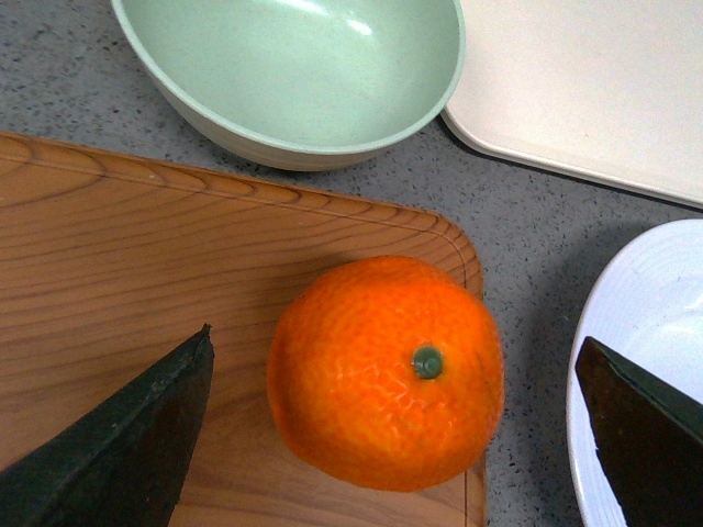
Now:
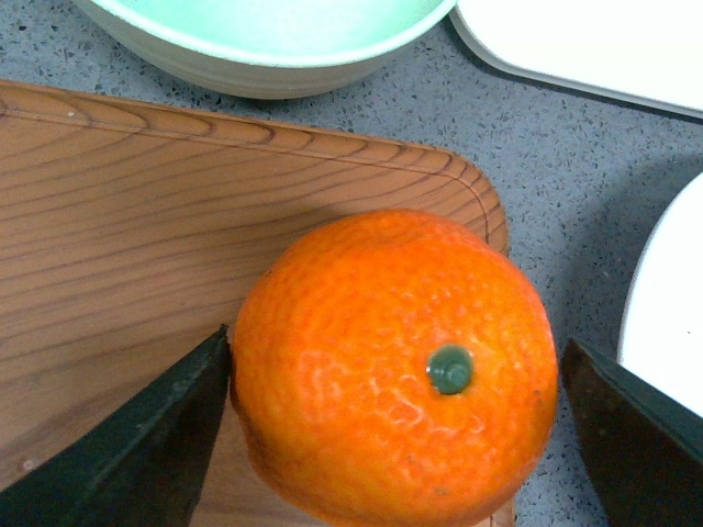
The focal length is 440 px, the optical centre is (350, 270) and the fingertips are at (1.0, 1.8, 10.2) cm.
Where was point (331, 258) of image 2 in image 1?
[349, 285]
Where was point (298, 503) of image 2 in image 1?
[316, 461]
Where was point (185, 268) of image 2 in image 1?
[229, 296]
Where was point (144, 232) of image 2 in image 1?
[199, 267]
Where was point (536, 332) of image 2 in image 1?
[487, 342]
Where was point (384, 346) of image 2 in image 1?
[383, 343]
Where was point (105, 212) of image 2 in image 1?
[171, 250]
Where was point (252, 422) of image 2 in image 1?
[289, 396]
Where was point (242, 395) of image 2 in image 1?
[282, 379]
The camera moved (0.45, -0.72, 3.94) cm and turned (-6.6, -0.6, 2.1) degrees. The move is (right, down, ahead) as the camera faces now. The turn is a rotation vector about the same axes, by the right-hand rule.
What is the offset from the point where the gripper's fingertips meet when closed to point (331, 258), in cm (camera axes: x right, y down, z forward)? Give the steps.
Match in image 1: (349, 285)
Lens distortion: small
Without the rotation = (349, 285) rotated by (6.6, 0.6, -2.1) degrees = (353, 234)
Disparity in y = 234 - 258 = -24 px
Pixels from centre = 234 - 270 = -36 px
Depth = (focal length × move down - pixels from centre × move ahead) / disparity = (440 × (-0.72) - (-36) × 3.94) / (-24) = (-316.8 - (-141.84)) / (-24) = -174.96 / (-24) = 7.3 cm
Right of the camera = (x - centre x) × depth / focal length = (331 - 350) × 7.3 / 440 = -0.3 cm
Down from the camera = (y - centre y) × depth / focal length = (258 - 270) × 7.3 / 440 = -0.2 cm
From the fingertips = (right, down, depth) - fingertips = (-0.3, -0.2, 7.3) - (1.0, 1.8, 10.2) = (-1.3, -2.0, -2.9) cm
If I closed now, would that point be between the fingertips? no
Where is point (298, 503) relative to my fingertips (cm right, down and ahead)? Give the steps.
Match in image 1: (316, 461)
Lens distortion: small
Without the rotation = (316, 461) rotated by (6.6, 0.6, -2.1) degrees = (328, 404)
Disparity in y = 404 - 503 = -99 px
Pixels from centre = 404 - 270 = 134 px
Depth = (focal length × move down - pixels from centre × move ahead) / disparity = (440 × (-0.72) - 134 × 3.94) / (-99) = (-316.8 - 527.96) / (-99) = -844.76 / (-99) = 8.5 cm
Right of the camera = (x - centre x) × depth / focal length = (298 - 350) × 8.5 / 440 = -1.0 cm
Down from the camera = (y - centre y) × depth / focal length = (503 - 270) × 8.5 / 440 = 4.5 cm
From the fingertips = (right, down, depth) - fingertips = (-1.0, 4.5, 8.5) - (1.0, 1.8, 10.2) = (-2.0, 2.7, -1.7) cm
If I closed now, would that point be between the fingertips? maybe
